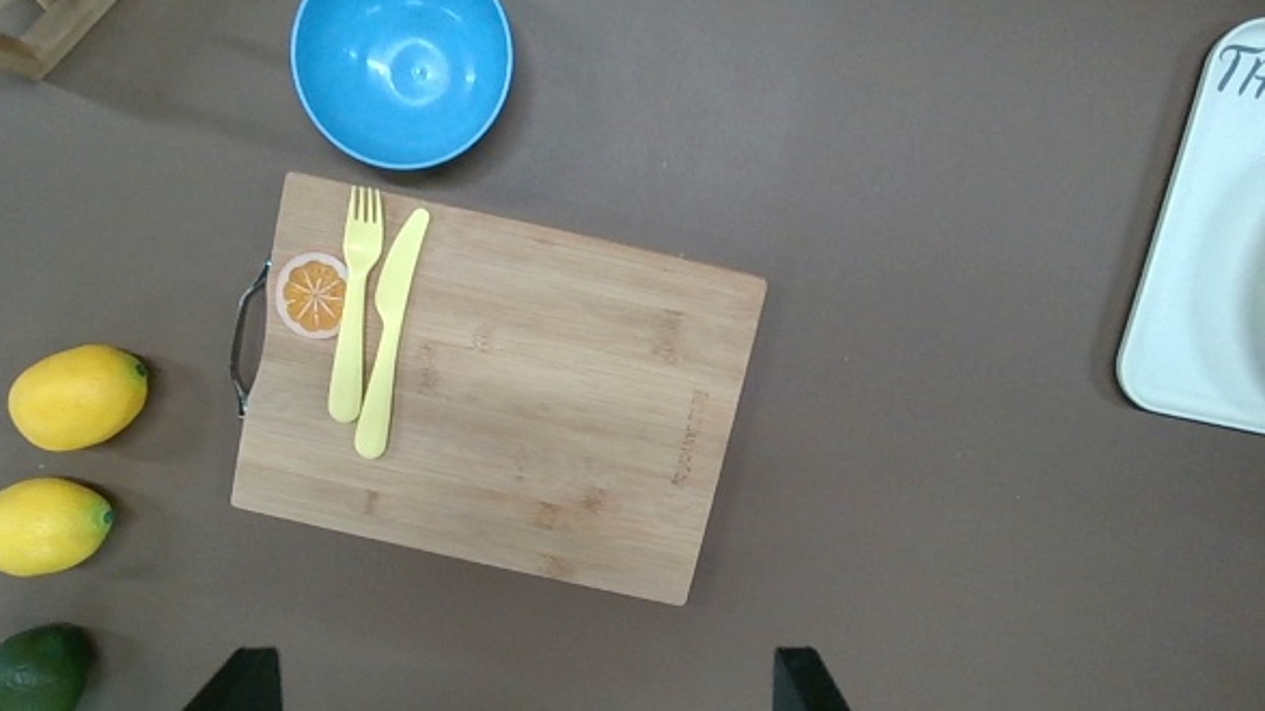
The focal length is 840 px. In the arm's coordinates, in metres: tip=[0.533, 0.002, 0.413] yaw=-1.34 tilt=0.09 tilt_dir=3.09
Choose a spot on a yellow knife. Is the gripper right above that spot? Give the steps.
Yellow knife: pixel (395, 281)
Going straight down, the gripper lands at: (582, 339)
Error right in the image: about -0.123 m
Error up in the image: about 0.042 m
Image right, in the arm's axes = (cos(yaw), sin(yaw)) = (cos(-1.34), sin(-1.34)) = (0.229, -0.973)
Image up, in the arm's axes = (-sin(yaw), cos(yaw)) = (0.973, 0.229)
Move = error right * image right + error up * image up = -0.123 * (0.229, -0.973) + 0.042 * (0.973, 0.229) = (0.013, 0.129) m
New position = tip + move = (0.533, 0.002) + (0.013, 0.129) = (0.546, 0.131) m
Distance to move = sqrt(0.013^2 + 0.129^2) = 0.130 m
Lined up (within 0.02 m)? 0.130 >= 0.02, so no
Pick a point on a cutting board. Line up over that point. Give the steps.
Cutting board: pixel (572, 367)
Going straight down, the gripper lands at: (582, 339)
Error right in the image: about -0.007 m
Error up in the image: about -0.018 m
Image right, in the arm's axes = (cos(yaw), sin(yaw)) = (cos(-1.34), sin(-1.34)) = (0.229, -0.973)
Image up, in the arm's axes = (-sin(yaw), cos(yaw)) = (0.973, 0.229)
Move = error right * image right + error up * image up = -0.007 * (0.229, -0.973) + (-0.018) * (0.973, 0.229) = (-0.019, 0.003) m
New position = tip + move = (0.533, 0.002) + (-0.019, 0.003) = (0.514, 0.005) m
Distance to move = sqrt((-0.019)^2 + 0.003^2) = 0.019 m
Lined up before moving (within 0.02 m)? 0.019 < 0.02, so yes
